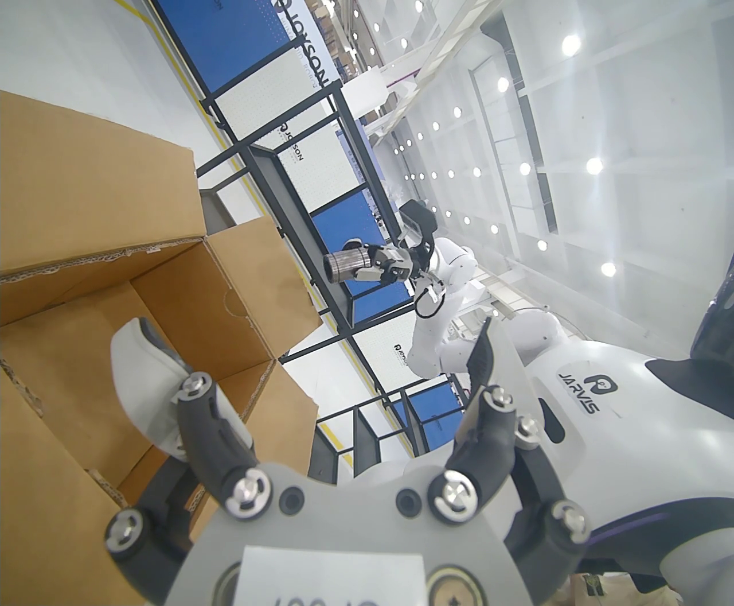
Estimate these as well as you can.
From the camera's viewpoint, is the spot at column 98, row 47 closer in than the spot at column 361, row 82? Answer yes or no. yes
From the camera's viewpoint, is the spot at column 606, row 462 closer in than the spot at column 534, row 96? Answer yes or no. yes
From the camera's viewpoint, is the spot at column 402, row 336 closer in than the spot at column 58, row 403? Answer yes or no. no
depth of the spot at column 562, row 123 13.2ft
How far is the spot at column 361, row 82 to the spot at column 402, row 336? 13.6ft
